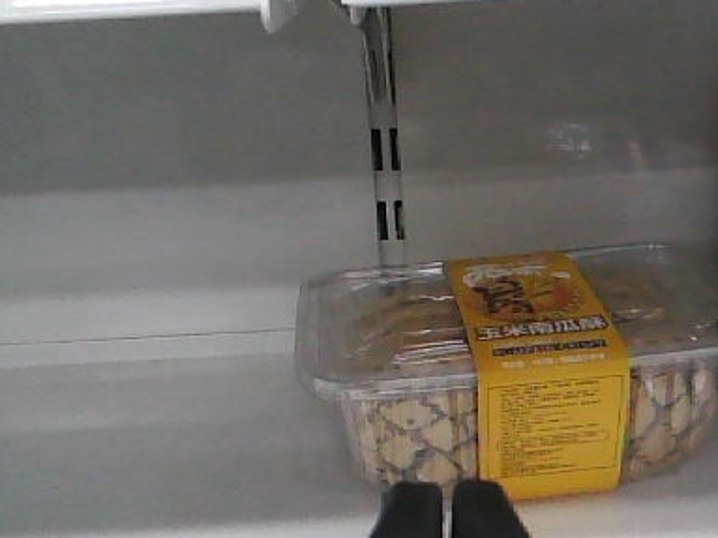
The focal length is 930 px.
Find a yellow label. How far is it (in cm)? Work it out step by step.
Location: (550, 351)
Endpoints: (479, 383), (627, 359)
Size in the image = sqrt((627 - 479)**2 + (383 - 359)**2) = 150 px
True size ~ 7.6 cm
Distance from the camera = focal length * true size / size in the image = 930 * 7.6 / 150 = 47.1 cm
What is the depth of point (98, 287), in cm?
67.4
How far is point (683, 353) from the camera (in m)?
0.480
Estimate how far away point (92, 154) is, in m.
0.637
